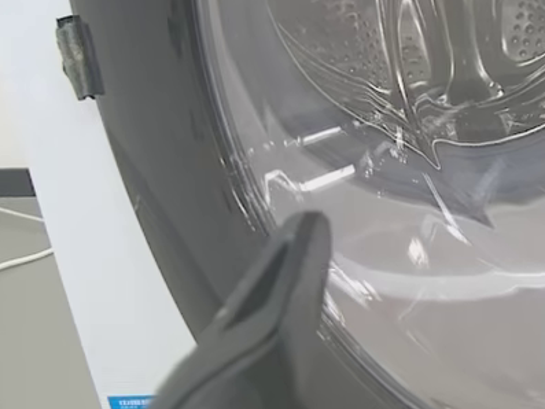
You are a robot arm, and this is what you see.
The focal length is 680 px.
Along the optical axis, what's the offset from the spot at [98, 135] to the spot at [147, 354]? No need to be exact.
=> Around 104 millimeters
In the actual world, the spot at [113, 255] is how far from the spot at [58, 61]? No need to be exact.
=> Around 148 millimeters
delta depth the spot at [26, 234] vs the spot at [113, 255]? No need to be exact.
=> Around 600 millimeters
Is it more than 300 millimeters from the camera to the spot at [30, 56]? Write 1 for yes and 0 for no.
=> 1
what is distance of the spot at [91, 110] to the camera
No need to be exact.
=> Around 475 millimeters
